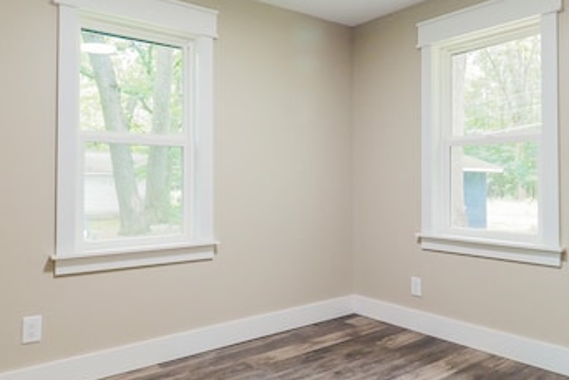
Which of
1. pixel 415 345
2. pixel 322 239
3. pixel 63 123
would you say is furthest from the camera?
pixel 322 239

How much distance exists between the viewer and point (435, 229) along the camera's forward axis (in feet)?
11.1

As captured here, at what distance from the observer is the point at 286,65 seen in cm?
357

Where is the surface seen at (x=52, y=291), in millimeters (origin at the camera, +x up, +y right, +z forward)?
(-544, -1233, 2593)

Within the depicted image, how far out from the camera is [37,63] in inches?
102

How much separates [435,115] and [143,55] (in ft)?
6.54

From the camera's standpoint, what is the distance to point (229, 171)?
10.8ft

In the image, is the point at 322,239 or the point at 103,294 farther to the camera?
the point at 322,239

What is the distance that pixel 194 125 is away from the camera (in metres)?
3.16

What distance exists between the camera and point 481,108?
3207 mm

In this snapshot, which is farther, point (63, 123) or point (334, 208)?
point (334, 208)

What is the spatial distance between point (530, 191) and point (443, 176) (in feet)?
2.01

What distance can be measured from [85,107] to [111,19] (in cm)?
53

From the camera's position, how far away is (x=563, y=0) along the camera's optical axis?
8.79 ft

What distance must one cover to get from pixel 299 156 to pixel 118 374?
1.91 m

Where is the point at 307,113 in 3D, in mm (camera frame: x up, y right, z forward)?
(580, 186, 3697)

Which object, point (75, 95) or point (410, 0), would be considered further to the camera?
point (410, 0)

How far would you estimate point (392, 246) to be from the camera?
3.67 m

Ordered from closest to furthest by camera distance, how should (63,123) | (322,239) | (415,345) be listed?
(63,123), (415,345), (322,239)

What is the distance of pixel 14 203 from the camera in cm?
249

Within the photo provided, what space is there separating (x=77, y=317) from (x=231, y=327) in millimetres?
998

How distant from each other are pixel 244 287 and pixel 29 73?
5.98ft

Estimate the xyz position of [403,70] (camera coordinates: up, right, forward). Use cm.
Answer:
(88, 90, 357)
